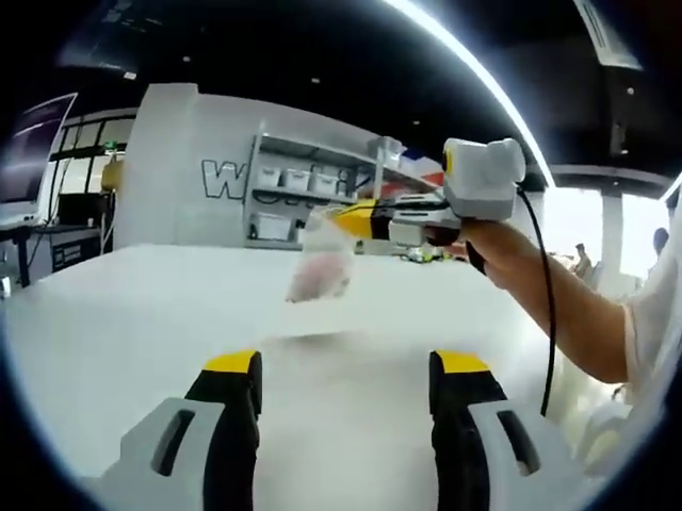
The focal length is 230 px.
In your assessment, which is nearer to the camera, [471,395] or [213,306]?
[471,395]

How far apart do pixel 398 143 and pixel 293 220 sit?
2.004 metres

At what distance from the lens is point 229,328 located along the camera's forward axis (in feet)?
0.808

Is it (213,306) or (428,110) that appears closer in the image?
(213,306)

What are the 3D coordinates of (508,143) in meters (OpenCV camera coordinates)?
(0.139, -0.095, 0.136)

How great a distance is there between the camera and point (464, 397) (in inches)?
2.38

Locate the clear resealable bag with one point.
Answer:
[320,266]

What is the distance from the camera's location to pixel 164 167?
73.21 inches

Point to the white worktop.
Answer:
[128,319]

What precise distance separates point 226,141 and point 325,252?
2890mm

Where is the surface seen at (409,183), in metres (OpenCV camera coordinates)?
(1.109, -1.220, 3.619)

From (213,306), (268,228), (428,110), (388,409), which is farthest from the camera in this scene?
(428,110)

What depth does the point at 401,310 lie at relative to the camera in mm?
405

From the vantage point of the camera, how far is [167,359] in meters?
0.146

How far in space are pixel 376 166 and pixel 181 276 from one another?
287.4 cm

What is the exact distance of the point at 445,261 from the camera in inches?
58.73

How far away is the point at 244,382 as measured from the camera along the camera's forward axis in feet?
0.248

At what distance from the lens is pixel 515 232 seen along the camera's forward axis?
17.5 centimetres

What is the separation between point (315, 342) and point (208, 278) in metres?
0.343
